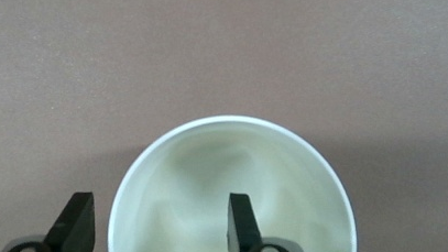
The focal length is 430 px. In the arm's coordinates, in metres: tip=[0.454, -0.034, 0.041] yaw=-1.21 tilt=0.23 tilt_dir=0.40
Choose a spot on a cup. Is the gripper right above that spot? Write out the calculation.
Cup: pixel (166, 236)
Spot straight below the gripper: (165, 213)
Gap right in the image ~ 0.001 m
Gap up in the image ~ -0.010 m
Image right, in the arm's axes = (cos(yaw), sin(yaw)) = (cos(-1.21), sin(-1.21)) = (0.353, -0.936)
Image up, in the arm's axes = (-sin(yaw), cos(yaw)) = (0.936, 0.353)
Move = gap right * image right + gap up * image up = 0.001 * (0.353, -0.936) + (-0.010) * (0.936, 0.353) = (-0.009, -0.004) m
Target = tip + move = (0.454, -0.034) + (-0.009, -0.004) = (0.445, -0.038) m
Distance to move = sqrt((-0.009)**2 + (-0.004)**2) = 0.010 m
Lined up (within 0.02 m)? 0.010 < 0.02, so yes
